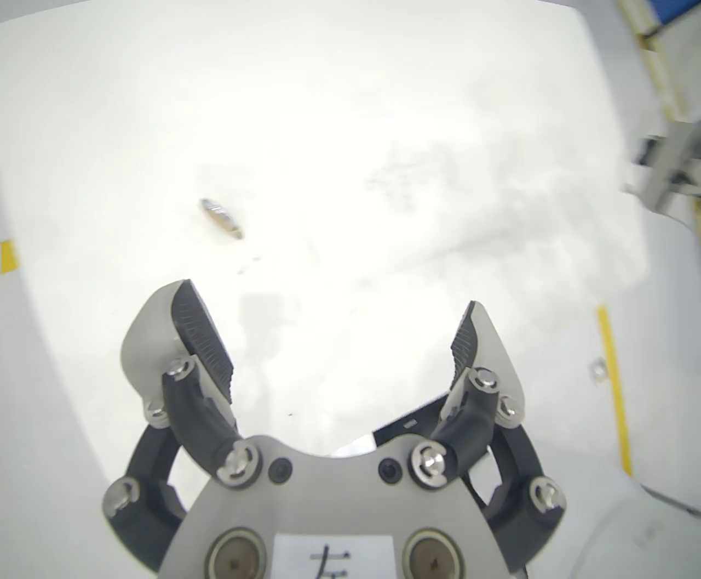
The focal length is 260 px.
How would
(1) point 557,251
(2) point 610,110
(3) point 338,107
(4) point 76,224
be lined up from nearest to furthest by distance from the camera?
1. (4) point 76,224
2. (3) point 338,107
3. (1) point 557,251
4. (2) point 610,110

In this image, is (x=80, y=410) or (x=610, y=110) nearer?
(x=80, y=410)

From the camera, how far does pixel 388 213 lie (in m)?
0.340

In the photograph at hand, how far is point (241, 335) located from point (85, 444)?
198 millimetres

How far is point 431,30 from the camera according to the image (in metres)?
0.362

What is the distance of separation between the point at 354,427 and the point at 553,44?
0.750 metres

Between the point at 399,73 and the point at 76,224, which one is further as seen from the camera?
the point at 399,73

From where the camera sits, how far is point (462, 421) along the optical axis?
7.3 cm

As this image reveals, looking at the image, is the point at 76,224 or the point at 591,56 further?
the point at 591,56

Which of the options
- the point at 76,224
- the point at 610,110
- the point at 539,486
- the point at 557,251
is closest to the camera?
the point at 539,486

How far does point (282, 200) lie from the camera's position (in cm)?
30.8

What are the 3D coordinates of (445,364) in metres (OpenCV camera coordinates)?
(0.150, 0.106, 0.373)

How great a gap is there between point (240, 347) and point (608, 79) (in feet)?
2.865

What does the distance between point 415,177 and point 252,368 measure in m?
0.319

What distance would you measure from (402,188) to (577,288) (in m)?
0.381

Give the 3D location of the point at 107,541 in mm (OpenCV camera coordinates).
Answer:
(-264, 284, 259)

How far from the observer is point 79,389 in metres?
0.255

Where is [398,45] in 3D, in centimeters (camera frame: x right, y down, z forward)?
(8.1, -34.2, 34.7)

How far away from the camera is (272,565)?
4.7 cm

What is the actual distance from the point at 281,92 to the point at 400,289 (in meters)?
0.285

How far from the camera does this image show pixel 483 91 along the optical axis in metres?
0.385

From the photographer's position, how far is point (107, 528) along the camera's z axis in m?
0.261

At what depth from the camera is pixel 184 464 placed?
0.926 ft
